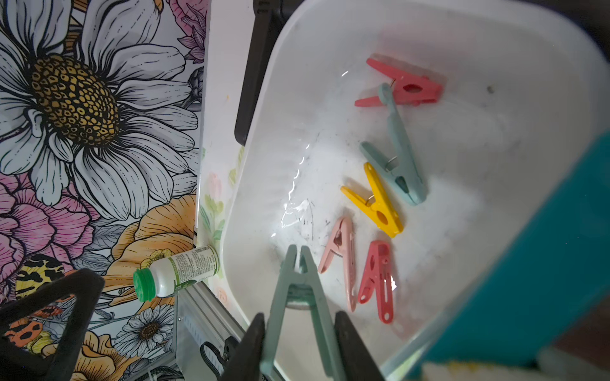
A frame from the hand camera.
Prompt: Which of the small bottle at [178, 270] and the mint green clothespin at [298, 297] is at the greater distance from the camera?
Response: The small bottle.

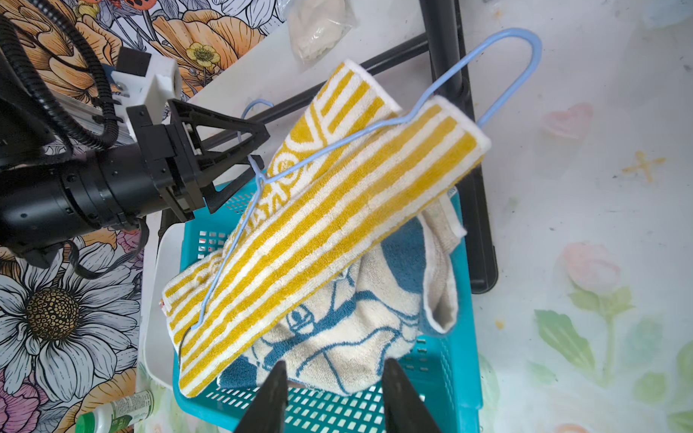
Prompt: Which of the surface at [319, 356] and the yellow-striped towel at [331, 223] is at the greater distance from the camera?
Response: The surface at [319, 356].

